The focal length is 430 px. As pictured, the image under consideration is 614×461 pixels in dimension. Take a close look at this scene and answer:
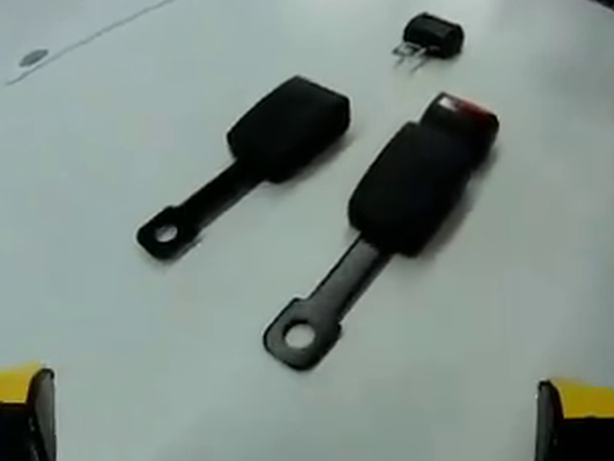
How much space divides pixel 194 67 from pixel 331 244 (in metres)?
0.22

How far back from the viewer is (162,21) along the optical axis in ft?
1.38

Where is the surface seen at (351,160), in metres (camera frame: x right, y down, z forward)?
(0.029, -0.045, 0.271)

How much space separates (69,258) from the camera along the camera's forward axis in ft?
0.72

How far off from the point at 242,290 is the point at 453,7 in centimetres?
43.0

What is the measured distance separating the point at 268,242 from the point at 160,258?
0.196 feet

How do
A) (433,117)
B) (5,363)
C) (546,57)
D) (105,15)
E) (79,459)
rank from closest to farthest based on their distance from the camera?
1. (79,459)
2. (5,363)
3. (433,117)
4. (546,57)
5. (105,15)

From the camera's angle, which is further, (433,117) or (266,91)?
(266,91)

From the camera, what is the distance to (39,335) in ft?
0.62

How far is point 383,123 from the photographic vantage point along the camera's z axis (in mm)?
295

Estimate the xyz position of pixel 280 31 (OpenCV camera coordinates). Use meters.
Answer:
(-0.025, -0.196, 0.389)

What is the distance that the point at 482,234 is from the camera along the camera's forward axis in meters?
0.23

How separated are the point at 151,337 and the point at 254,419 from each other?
0.211ft

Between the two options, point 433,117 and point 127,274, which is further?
point 433,117

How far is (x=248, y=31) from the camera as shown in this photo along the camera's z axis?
1.288 feet

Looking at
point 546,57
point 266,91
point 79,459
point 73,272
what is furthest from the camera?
point 546,57

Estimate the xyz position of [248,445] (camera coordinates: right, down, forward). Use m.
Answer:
(-0.024, 0.092, 0.164)

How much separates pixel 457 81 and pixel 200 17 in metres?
0.29

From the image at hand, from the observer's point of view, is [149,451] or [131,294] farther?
[131,294]

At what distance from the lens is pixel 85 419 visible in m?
0.17

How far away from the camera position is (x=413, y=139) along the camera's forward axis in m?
0.24

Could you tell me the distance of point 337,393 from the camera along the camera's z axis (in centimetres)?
17.9
